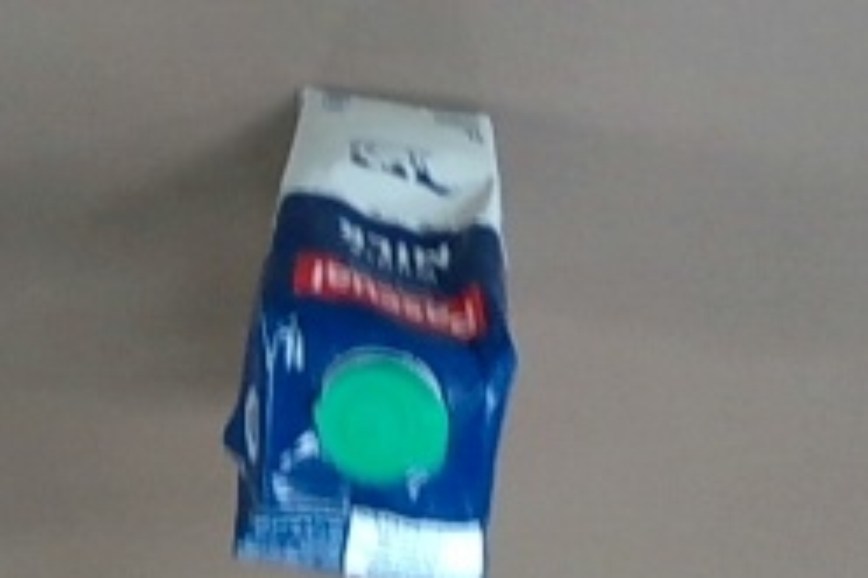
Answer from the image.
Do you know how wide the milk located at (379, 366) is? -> 7.0 cm
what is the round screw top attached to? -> the carton
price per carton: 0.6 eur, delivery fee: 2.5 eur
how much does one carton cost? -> 0.6 eur
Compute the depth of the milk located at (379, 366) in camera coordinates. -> 35.1 cm
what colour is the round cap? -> the round cap is green.
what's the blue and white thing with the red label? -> a milk carton
